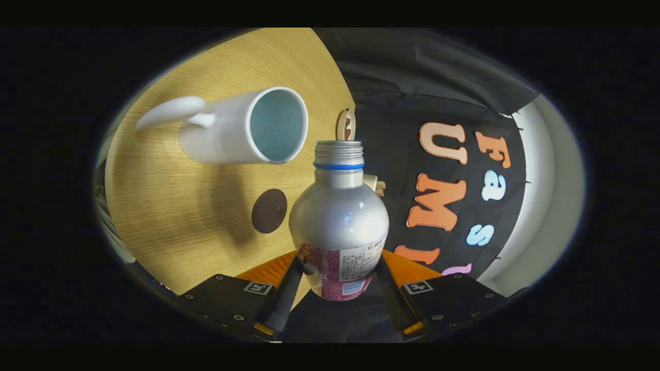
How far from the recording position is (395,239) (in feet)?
2.782

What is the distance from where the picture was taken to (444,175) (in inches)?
30.68

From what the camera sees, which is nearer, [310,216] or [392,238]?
[310,216]

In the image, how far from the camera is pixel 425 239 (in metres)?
0.795

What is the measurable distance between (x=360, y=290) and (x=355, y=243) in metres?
0.080

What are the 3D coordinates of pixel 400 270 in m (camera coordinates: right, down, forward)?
(0.048, 0.069, 0.099)

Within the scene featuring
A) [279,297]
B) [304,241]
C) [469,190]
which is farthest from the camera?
[469,190]

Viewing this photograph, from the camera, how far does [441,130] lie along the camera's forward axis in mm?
771

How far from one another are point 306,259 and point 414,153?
906mm

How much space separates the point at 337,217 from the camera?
0.299 feet

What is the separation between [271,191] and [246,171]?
82 millimetres

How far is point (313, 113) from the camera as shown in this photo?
0.410 meters

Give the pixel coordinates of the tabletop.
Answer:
[170,217]

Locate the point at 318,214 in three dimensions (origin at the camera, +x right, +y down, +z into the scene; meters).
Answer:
(-0.009, 0.017, 0.093)

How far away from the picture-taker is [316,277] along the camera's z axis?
11.2cm

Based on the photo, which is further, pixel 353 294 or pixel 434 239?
pixel 434 239

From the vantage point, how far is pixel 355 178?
0.098 m

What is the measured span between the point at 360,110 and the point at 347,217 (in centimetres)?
101.8
